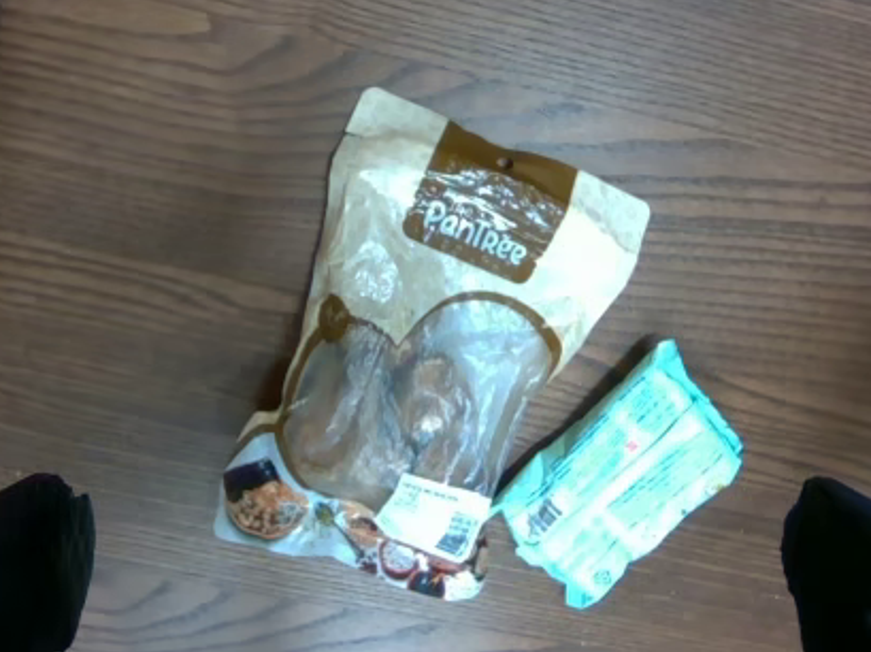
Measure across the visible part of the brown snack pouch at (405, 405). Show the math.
Real span: about 21.4 cm
Edges: (342, 561), (508, 152)
Span in pixels = sqrt((508 - 342)^2 + (561 - 152)^2) = 441 px
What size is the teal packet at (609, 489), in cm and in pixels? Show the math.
Real span: about 12.2 cm
Edges: (528, 563), (708, 401)
Span in pixels = sqrt((708 - 528)^2 + (563 - 401)^2) = 242 px
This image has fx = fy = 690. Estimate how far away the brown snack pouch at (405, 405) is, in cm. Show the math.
Depth = focal length * real span / span in pixels = 690 * 21.4 / 441 = 33.5 cm
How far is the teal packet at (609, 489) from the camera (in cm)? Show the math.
Depth = focal length * real span / span in pixels = 690 * 12.2 / 242 = 34.8 cm
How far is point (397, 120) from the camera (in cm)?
33.9
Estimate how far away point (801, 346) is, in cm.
37.2
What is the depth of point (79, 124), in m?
0.332
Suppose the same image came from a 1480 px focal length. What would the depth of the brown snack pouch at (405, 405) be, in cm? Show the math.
Depth = focal length * real span / span in pixels = 1480 * 21.4 / 441 = 71.8 cm
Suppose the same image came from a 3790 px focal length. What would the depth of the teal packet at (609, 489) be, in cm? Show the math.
Depth = focal length * real span / span in pixels = 3790 * 12.2 / 242 = 191.1 cm
